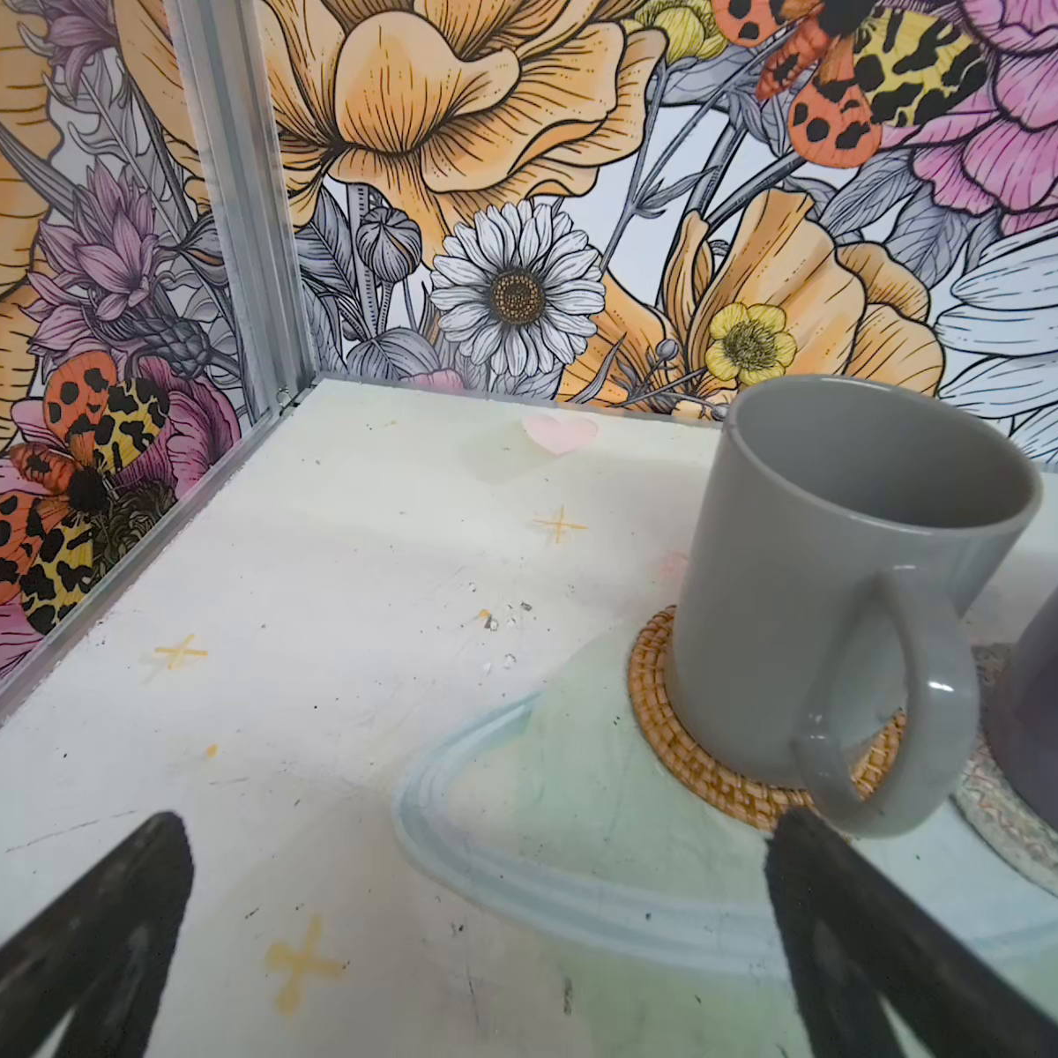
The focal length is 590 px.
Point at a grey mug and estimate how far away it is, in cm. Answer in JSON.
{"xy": [840, 587], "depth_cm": 15.4}
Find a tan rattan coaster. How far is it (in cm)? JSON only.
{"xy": [661, 724], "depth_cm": 23.1}
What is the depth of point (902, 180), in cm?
34.6
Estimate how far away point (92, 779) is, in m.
0.220
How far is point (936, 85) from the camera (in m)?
0.319
